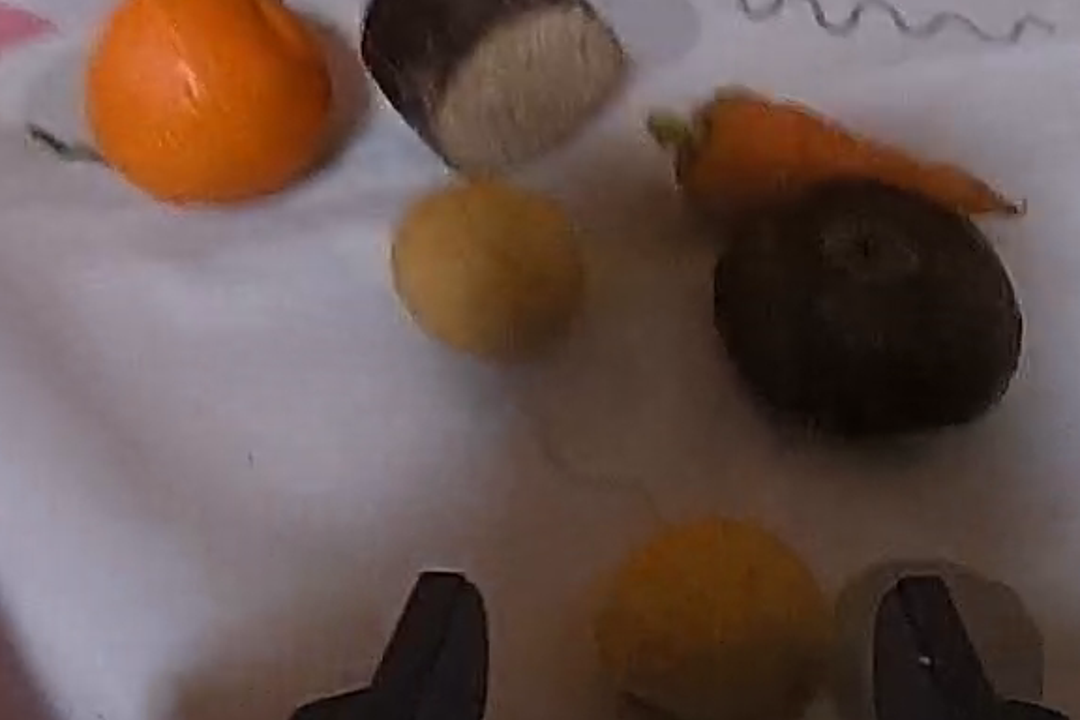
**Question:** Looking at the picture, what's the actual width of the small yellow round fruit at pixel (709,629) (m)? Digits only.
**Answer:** 0.027

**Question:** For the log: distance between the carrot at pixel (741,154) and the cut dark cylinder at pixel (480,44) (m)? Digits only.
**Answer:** 0.043

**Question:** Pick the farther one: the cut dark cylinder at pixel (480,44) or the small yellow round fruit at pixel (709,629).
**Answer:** cut dark cylinder

